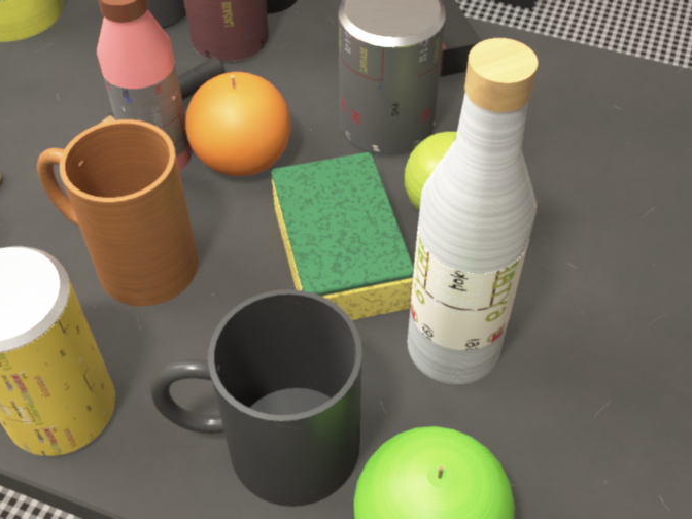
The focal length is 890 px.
[request] Can you tell if the mug located at (130, 228) is closer to the camera than the can located at (28, 348)? Reply YES or NO.
[reply] NO
[request] Please tell me the depth of the bottle located at (475, 222) as seen from the camera. Give it in mm.
[reply] 438 mm
[request] Which is farther out, pixel (382, 507) or pixel (163, 57)?
[reply] pixel (163, 57)
[request] Pixel (429, 211) or pixel (422, 374), which one's closer?
[reply] pixel (429, 211)
[request] How far from the camera would you say pixel (405, 277) is (mm)?
[reply] 557 mm
